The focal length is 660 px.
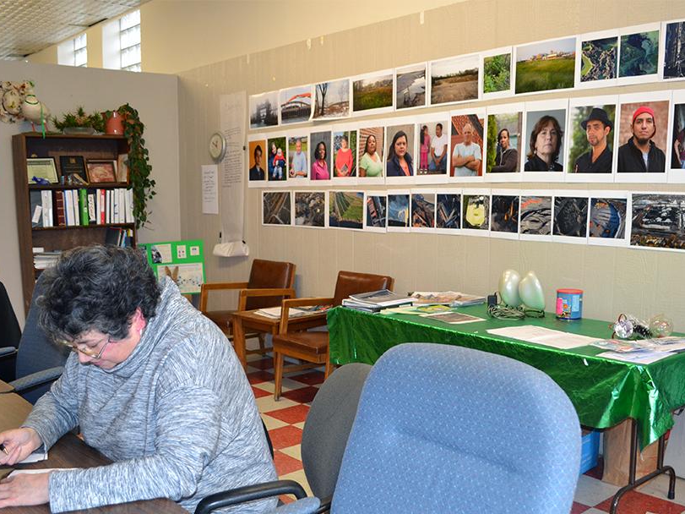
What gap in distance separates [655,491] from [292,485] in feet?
7.34

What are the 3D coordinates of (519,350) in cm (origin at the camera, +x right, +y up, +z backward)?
(78, -41, -288)

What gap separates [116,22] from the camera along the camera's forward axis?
873 cm

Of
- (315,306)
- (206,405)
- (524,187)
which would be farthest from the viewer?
(315,306)

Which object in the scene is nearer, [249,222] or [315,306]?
[315,306]

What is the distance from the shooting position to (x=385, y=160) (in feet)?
15.5

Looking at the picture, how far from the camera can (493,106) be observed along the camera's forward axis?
3.99 meters

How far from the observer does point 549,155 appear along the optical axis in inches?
146

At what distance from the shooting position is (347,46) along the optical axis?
4947mm

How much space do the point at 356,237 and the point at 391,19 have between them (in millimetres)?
1586

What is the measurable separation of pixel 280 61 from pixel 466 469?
489 cm

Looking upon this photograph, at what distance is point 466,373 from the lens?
1251mm

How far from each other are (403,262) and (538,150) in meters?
1.31

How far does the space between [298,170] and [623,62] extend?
282 centimetres

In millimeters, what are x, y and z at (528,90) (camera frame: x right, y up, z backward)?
(1081, 971, -3798)

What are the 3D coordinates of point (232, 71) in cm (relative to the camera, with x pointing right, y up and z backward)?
(-101, 171, -618)

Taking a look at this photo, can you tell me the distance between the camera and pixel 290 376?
5294 mm

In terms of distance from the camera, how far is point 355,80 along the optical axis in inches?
193

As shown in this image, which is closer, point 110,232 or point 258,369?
point 258,369

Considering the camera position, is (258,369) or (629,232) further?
(258,369)

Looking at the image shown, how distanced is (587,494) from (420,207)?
83.3 inches

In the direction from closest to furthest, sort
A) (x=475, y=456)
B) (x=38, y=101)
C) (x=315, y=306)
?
(x=475, y=456)
(x=315, y=306)
(x=38, y=101)

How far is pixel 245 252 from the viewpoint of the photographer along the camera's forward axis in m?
6.20
